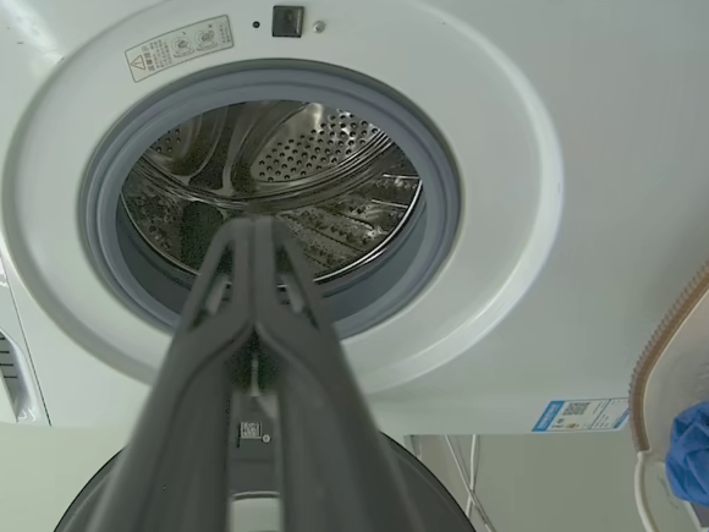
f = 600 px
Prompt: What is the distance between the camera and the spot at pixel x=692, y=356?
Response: The camera is 59.0 cm from the spot at pixel x=692, y=356.

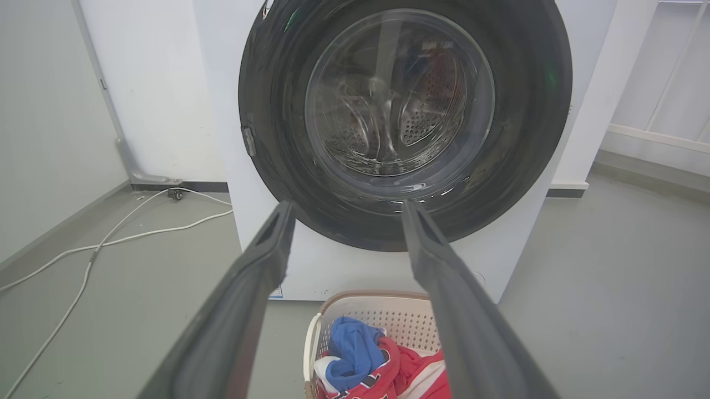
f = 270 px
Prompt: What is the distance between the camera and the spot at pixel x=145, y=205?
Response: The camera is 110.3 cm from the spot at pixel x=145, y=205.

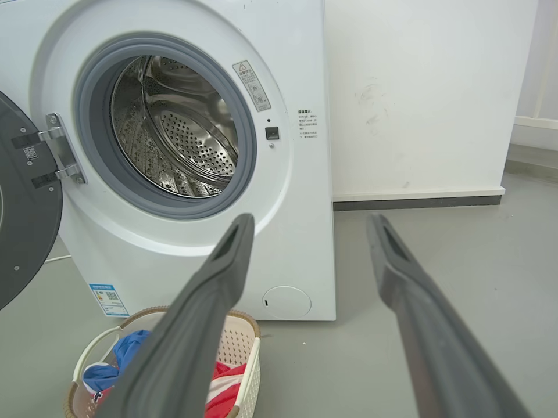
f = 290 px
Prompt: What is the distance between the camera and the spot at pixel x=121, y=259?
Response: The camera is 68.3 cm from the spot at pixel x=121, y=259.

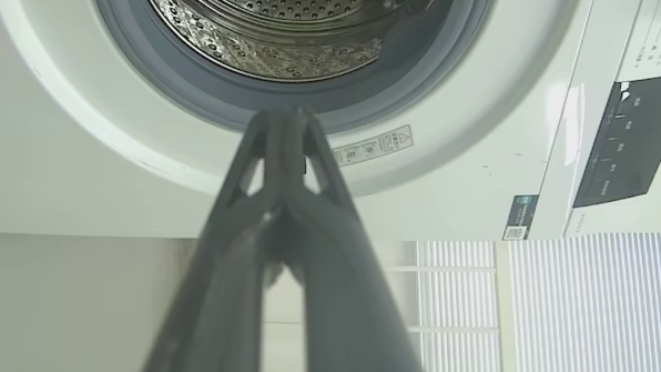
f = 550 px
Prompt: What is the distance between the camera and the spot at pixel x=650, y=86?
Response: The camera is 51.0 cm from the spot at pixel x=650, y=86.

